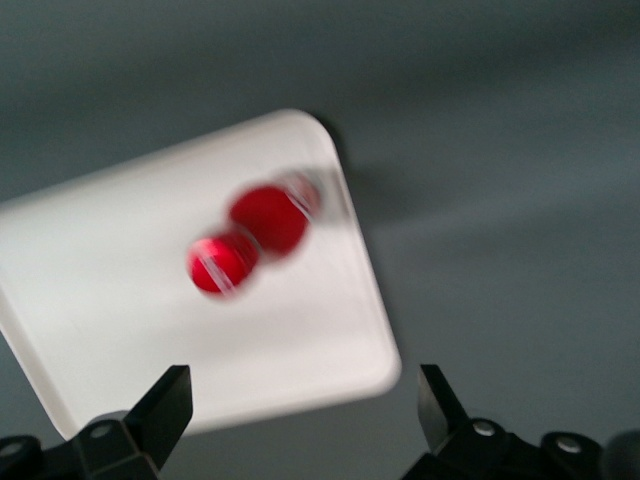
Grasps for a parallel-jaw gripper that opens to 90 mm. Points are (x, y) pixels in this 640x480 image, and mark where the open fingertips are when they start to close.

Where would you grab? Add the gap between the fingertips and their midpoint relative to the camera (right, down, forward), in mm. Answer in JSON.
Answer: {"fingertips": [[240, 191], [269, 300]], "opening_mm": 66, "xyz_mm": [-39, 4, 219]}

